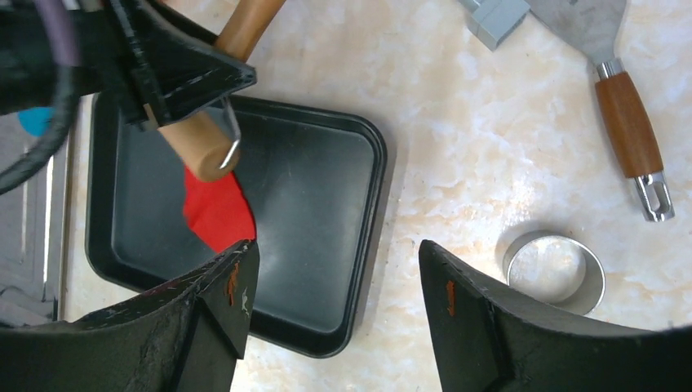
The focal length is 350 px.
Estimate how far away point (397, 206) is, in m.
0.34
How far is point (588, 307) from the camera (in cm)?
27.0
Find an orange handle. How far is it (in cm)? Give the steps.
Position in the image: (626, 118)
Edges: (612, 77), (645, 175)
Apparent size = sqrt((645 - 612)^2 + (175 - 77)^2) = 103 px
Actual size: about 7.6 cm
Depth = focal length * actual size / apparent size = 350 * 7.6 / 103 = 25.8 cm
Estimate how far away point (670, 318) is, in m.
0.28
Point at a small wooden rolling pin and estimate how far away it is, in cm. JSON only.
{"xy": [200, 143], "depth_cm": 27.3}
